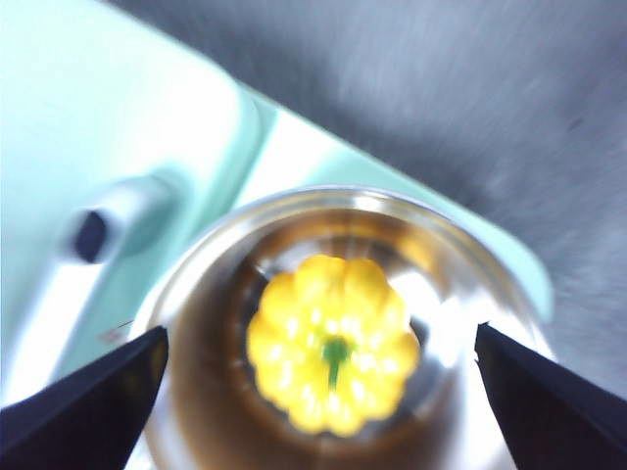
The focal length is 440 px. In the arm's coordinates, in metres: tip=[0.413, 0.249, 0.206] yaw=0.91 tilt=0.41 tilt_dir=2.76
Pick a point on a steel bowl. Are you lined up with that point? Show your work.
Steel bowl: at (454, 279)
Spot straight below the gripper: (340, 307)
Offset right in the picture ≈ 0.045 m
Offset up in the picture ≈ 0.014 m
Picture right, in the arm's axes = (cos(yaw), sin(yaw)) = (cos(0.91), sin(0.91)) = (0.614, 0.790)
Picture up, in the arm's axes = (-sin(yaw), cos(yaw)) = (-0.790, 0.614)
Move = offset right × picture right + offset up × picture up = 0.045 × (0.614, 0.790) + 0.014 × (-0.790, 0.614) = (0.017, 0.044) m
Target = tip + move = (0.413, 0.249) + (0.017, 0.044) = (0.430, 0.293) m
Distance to move = √(0.017² + 0.044²) = 0.047 m
Lined up (within 0.02 m)? 0.047 ≥ 0.02, so no
